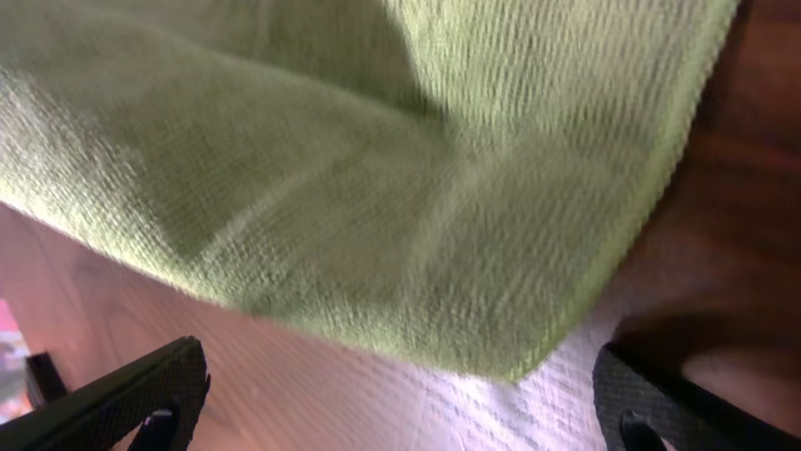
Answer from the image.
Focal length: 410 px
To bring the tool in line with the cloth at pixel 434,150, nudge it right.
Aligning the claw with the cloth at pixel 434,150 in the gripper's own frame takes 1 cm to the right and 4 cm up.
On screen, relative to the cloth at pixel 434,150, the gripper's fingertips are lower.
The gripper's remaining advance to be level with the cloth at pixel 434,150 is 4 cm.
